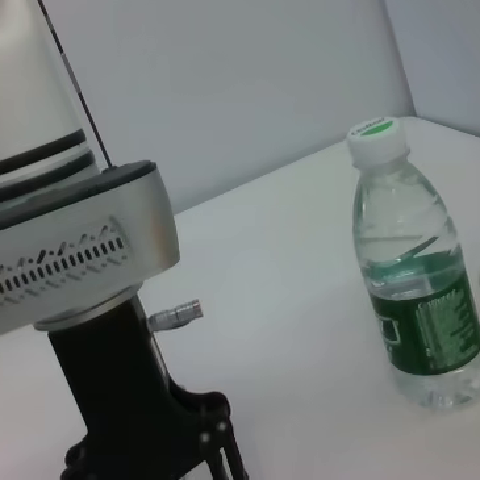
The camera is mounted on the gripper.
Width of the bottle greater than 1.8 in? Yes
Guess the length of the bottle. Round it. 7 in
